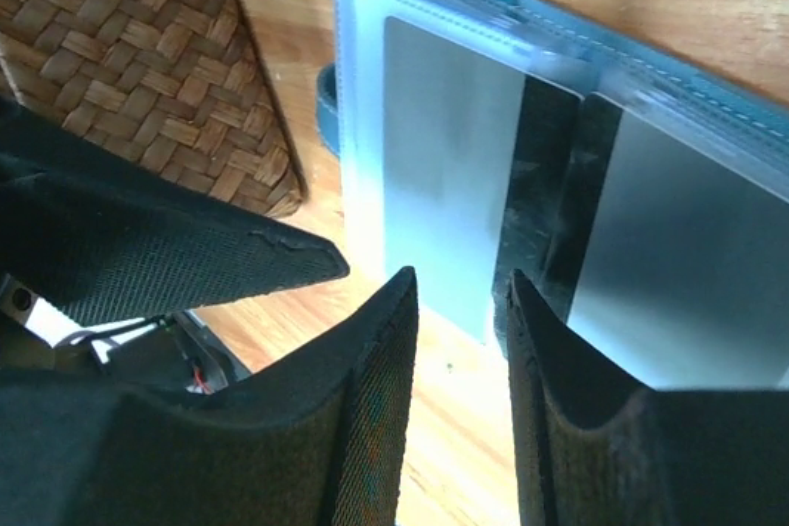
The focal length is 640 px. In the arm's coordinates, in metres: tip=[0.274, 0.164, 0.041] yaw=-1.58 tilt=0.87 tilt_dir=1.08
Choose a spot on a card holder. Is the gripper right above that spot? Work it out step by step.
Card holder: pixel (760, 260)
Going straight down, the gripper lands at: (503, 258)
Error right in the image: about 0.060 m
Error up in the image: about 0.030 m
Image right, in the arm's axes = (cos(yaw), sin(yaw)) = (cos(-1.58), sin(-1.58)) = (-0.009, -1.000)
Image up, in the arm's axes = (-sin(yaw), cos(yaw)) = (1.000, -0.009)
Move = error right * image right + error up * image up = 0.060 * (-0.009, -1.000) + 0.030 * (1.000, -0.009) = (0.029, -0.060) m
Target = tip + move = (0.274, 0.164) + (0.029, -0.060) = (0.303, 0.104) m
Length of the move = sqrt(0.029^2 + (-0.060)^2) = 0.067 m
Lined up (within 0.02 m)? 0.067 >= 0.02, so no
